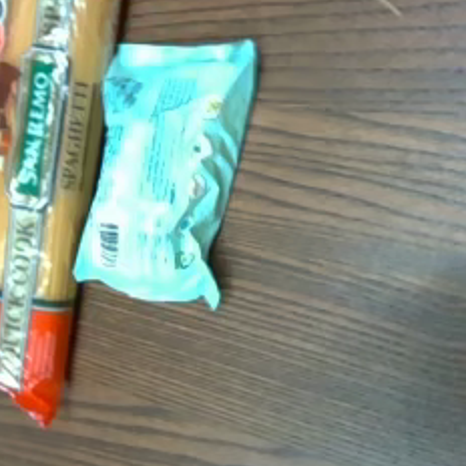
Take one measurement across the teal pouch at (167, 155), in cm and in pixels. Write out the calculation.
Actual size ~ 12.7 cm
Edge pixels: (145, 300), (185, 46)
Apparent size = sqrt((185 - 145)**2 + (300 - 46)**2) = 257 px
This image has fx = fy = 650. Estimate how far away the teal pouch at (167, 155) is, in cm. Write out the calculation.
Distance from the camera = focal length * actual size / apparent size = 650 * 12.7 / 257 = 32.1 cm
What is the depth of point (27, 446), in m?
0.41
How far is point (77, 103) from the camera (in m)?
0.33
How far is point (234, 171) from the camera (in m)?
0.32
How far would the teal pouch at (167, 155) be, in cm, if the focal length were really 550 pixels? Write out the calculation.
Distance from the camera = focal length * actual size / apparent size = 550 * 12.7 / 257 = 27.2 cm
